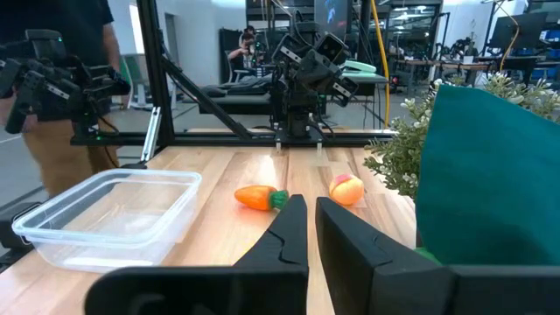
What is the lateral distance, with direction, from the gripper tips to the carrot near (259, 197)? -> Left: 4.0 cm
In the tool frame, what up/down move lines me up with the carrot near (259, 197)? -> Down: 15.6 cm
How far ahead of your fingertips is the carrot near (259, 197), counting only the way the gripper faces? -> 30.2 cm
